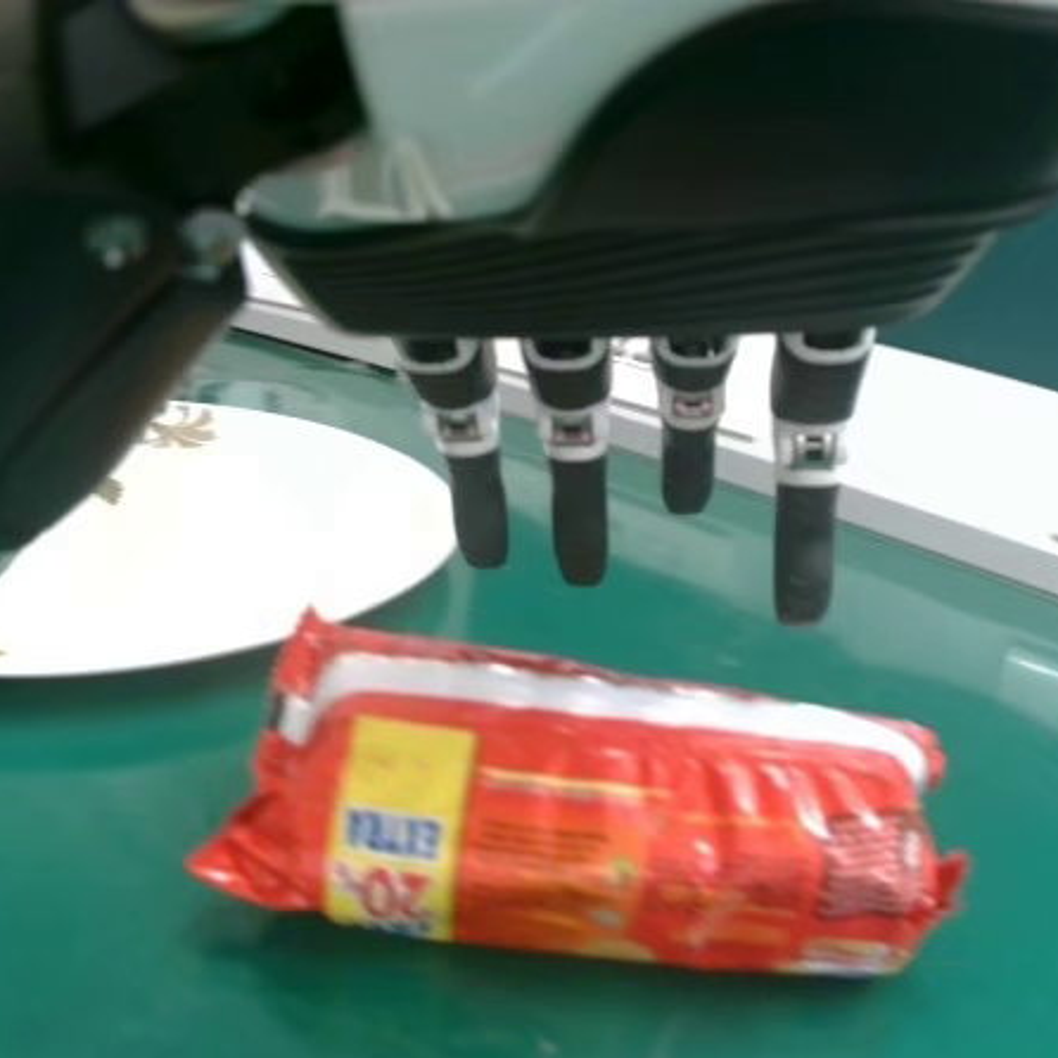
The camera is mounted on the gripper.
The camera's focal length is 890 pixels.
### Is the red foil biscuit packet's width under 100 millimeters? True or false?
True.

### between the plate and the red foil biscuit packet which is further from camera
The plate is further.

